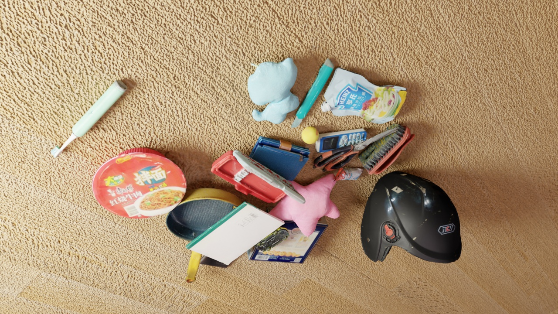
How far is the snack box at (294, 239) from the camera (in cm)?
114.8
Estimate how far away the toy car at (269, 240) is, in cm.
106.9
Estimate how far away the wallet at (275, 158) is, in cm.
95.6
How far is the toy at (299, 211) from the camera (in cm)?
104.8
